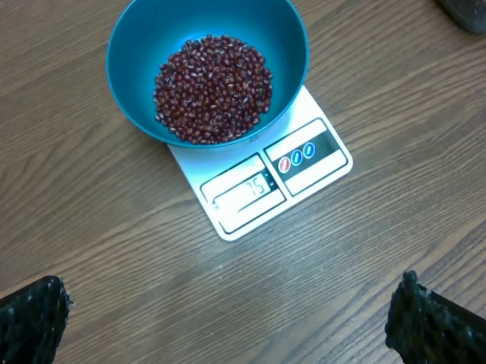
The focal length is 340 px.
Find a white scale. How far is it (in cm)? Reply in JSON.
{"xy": [251, 176], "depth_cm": 33.6}
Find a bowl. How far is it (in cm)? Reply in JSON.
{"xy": [174, 14], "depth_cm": 32.8}
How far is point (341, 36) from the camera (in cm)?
39.0
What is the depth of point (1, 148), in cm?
38.2
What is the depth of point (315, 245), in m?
0.335
